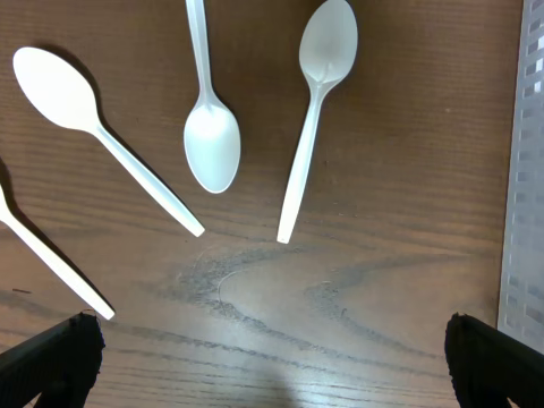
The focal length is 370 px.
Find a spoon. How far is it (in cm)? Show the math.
Location: (56, 86)
Edge pixels: (16, 53), (181, 200)
Apparent size = sqrt((181 - 16)^2 + (200 - 53)^2) = 221 px
Real size ≈ 14.5 cm
Distance from the camera = focal length * real size / apparent size = 370 * 14.5 / 221 = 24.3 cm
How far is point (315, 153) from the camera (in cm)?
25.2
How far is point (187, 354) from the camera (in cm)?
26.3
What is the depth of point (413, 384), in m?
0.26
